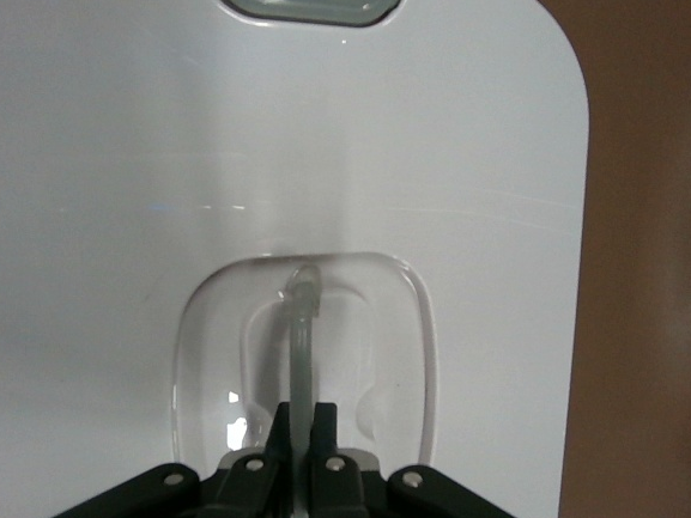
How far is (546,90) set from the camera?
19.9 centimetres

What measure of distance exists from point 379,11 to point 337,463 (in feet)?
0.466

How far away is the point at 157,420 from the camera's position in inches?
7.00

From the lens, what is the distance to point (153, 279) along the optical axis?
0.171m

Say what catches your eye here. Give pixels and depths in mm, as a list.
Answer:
- white lid [128, 182]: 159 mm

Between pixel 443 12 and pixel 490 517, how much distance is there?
0.166 meters

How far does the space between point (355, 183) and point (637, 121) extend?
0.330 meters

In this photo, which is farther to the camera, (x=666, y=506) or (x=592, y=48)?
(x=666, y=506)

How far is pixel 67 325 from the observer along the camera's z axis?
0.524ft

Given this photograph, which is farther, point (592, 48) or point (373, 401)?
point (592, 48)

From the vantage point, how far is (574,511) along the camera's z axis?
0.420 metres

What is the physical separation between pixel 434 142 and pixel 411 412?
0.121 m

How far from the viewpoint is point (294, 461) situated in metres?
0.132

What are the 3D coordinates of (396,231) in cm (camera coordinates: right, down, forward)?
(2.2, -1.2, 19.7)

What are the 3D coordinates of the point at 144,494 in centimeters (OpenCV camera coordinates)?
(-4.6, 5.4, 10.2)

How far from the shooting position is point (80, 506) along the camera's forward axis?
3.86 inches

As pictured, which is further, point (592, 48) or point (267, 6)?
point (592, 48)

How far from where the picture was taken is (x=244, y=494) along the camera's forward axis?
0.101m
